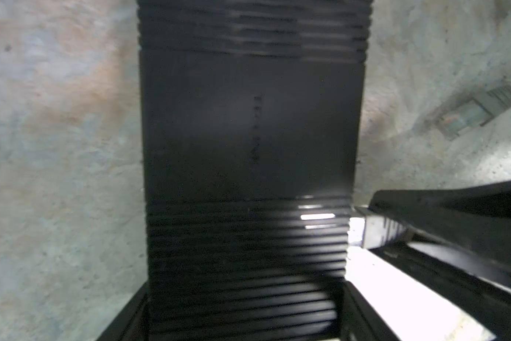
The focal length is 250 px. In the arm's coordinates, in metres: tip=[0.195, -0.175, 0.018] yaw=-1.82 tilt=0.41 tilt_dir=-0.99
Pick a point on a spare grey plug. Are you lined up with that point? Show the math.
Spare grey plug: at (472, 109)
Where the gripper would land: (241, 293)
Gap right in the image ≈ 0.120 m
Gap up in the image ≈ 0.064 m
Image right, in the arm's axes = (cos(yaw), sin(yaw)) = (cos(-1.82), sin(-1.82)) = (-0.247, -0.969)
Image up, in the arm's axes = (-sin(yaw), cos(yaw)) = (0.969, -0.247)
Move = gap right * image right + gap up * image up = 0.120 * (-0.247, -0.969) + 0.064 * (0.969, -0.247) = (0.032, -0.132) m
Target = tip + move = (0.195, -0.175) + (0.032, -0.132) = (0.227, -0.307) m
Length of the move = sqrt(0.032^2 + (-0.132)^2) = 0.136 m
Lined up (within 0.02 m)? 0.136 >= 0.02, so no
